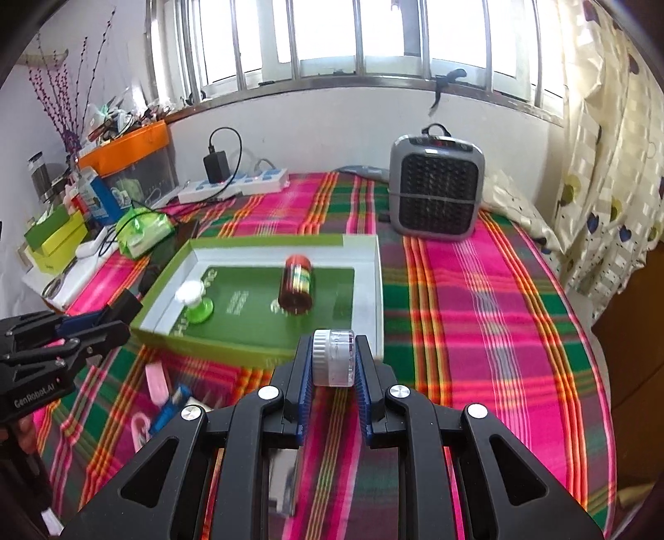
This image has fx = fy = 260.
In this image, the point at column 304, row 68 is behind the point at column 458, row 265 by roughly 16 cm.
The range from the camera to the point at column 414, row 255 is 30 cm.
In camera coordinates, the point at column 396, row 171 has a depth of 27 cm.
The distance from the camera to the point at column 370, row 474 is 13 cm.
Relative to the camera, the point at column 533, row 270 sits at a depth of 26 cm.
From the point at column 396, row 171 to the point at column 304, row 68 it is 41 cm.
